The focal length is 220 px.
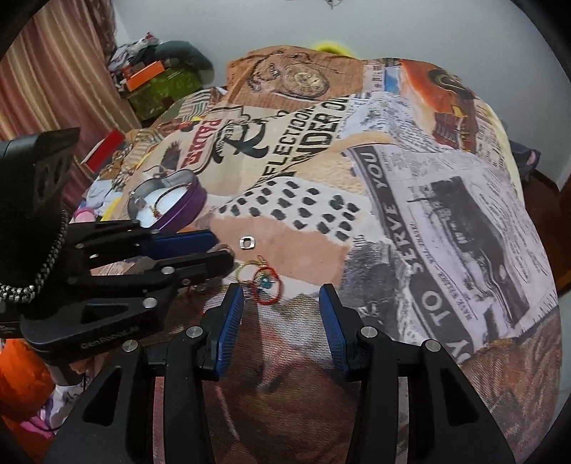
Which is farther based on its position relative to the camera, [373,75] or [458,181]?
[373,75]

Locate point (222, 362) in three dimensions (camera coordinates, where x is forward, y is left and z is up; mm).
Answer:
(69, 20, -45)

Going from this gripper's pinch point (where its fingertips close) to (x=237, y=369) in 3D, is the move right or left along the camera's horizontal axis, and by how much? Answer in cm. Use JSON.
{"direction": "left", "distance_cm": 2.4}

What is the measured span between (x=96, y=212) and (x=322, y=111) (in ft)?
2.606

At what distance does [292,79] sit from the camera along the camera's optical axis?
0.470 m

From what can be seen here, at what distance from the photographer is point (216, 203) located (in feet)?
0.830

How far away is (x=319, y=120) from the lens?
29.2cm

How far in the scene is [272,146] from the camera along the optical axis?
27.5 centimetres

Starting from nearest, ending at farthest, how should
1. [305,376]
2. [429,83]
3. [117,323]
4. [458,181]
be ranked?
[117,323] → [305,376] → [458,181] → [429,83]

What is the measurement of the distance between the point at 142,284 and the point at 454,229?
242 mm

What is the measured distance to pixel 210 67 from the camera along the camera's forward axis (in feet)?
4.214

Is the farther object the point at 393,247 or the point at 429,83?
the point at 429,83

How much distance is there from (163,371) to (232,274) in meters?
0.093

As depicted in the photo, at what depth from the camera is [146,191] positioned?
261 mm

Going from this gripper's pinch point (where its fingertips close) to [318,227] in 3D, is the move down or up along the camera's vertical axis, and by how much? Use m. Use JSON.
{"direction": "up", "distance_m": 0.043}

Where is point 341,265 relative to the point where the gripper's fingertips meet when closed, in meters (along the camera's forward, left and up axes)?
(0.011, -0.041, 0.017)

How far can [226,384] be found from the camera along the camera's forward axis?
0.098m

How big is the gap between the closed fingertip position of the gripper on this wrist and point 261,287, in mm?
17

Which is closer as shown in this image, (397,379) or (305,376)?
(397,379)

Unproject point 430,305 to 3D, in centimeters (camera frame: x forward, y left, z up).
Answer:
(11.7, -10.2, -4.6)

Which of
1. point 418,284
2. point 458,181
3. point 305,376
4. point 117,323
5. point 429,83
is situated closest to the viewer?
point 117,323

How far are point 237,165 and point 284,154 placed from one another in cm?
6.2

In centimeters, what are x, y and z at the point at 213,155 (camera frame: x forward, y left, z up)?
(29.9, 9.5, 11.9)

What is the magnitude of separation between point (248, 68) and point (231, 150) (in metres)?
0.386

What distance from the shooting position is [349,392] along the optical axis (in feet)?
0.287

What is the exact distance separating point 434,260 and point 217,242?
0.572 ft

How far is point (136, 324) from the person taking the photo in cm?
7.9
